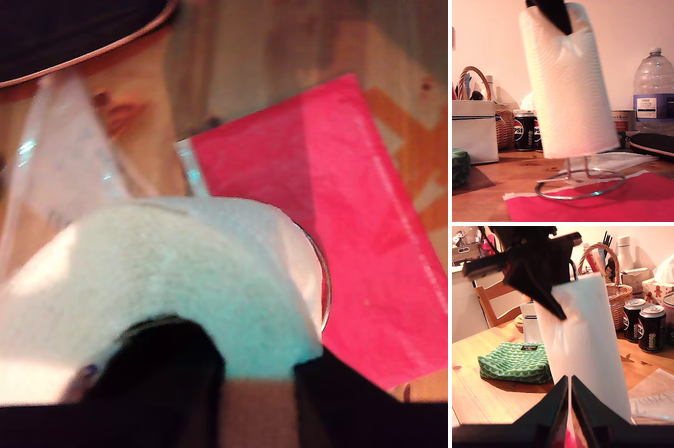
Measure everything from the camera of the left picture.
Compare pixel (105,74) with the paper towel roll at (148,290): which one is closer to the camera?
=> the paper towel roll at (148,290)
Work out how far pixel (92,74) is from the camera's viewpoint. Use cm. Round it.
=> ~41 centimeters
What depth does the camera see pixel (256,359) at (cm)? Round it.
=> ~9 centimeters
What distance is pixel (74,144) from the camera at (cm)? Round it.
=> ~40 centimeters
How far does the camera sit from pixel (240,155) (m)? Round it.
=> ~0.38 meters
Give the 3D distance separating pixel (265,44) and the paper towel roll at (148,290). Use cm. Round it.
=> ~36 centimeters
